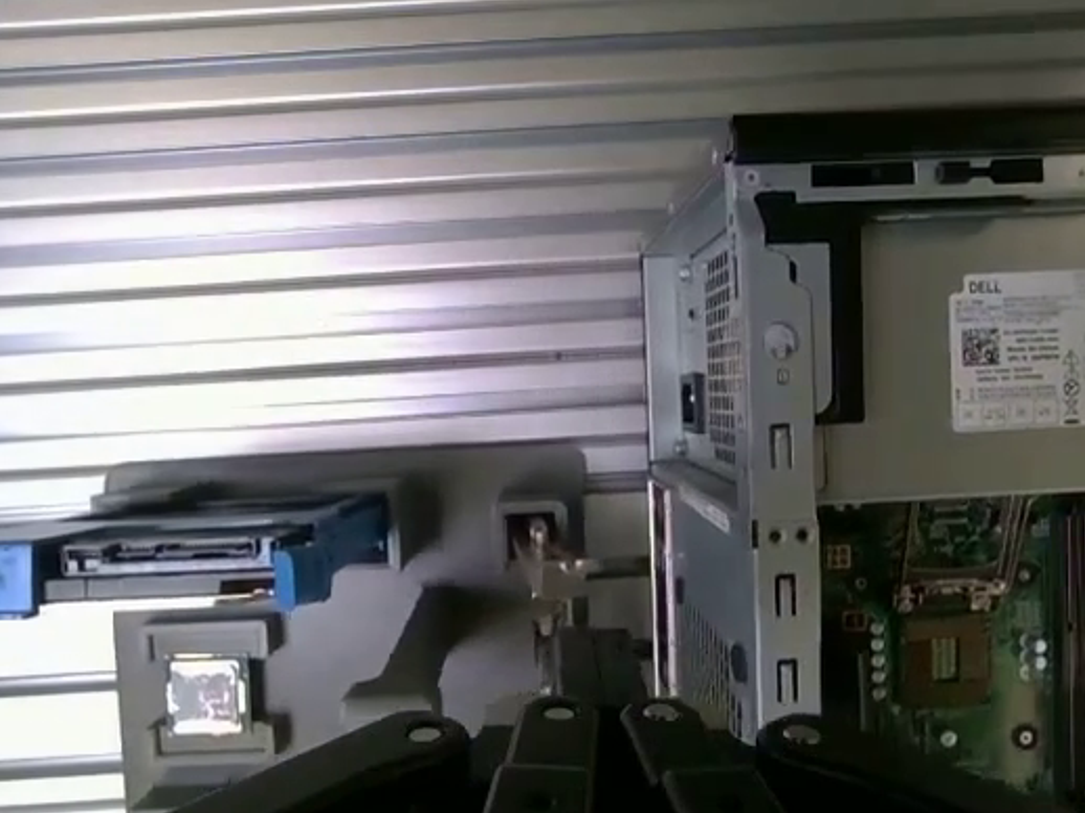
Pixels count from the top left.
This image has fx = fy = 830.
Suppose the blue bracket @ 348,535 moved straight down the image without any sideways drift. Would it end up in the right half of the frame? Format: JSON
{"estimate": "no"}

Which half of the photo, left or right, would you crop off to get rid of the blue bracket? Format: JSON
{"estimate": "left"}

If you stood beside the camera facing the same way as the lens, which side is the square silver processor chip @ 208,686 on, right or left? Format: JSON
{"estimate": "left"}

